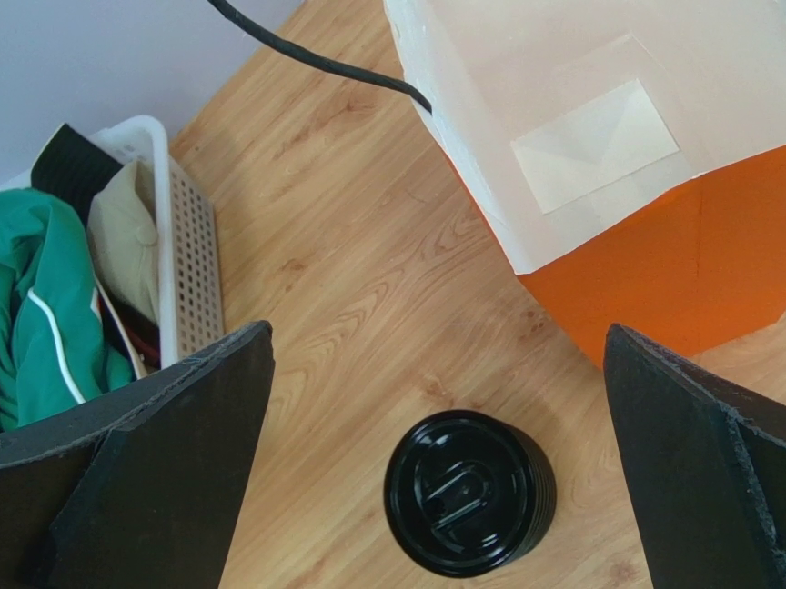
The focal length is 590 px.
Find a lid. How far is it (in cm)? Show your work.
Position in the image: (462, 483)
Opposite edges: (389, 522), (531, 463)
Apparent size = √((531 - 389)² + (522 - 463)²) = 154 px
Real size ≈ 8.8 cm
Distance = focal length · real size / apparent size = 590 · 8.8 / 154 = 33.7 cm
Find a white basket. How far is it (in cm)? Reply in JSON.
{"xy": [135, 140], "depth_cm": 51.4}
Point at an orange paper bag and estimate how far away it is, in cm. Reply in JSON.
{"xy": [669, 78], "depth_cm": 42.6}
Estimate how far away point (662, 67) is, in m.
0.422
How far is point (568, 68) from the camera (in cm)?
42.2
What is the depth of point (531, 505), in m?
0.325
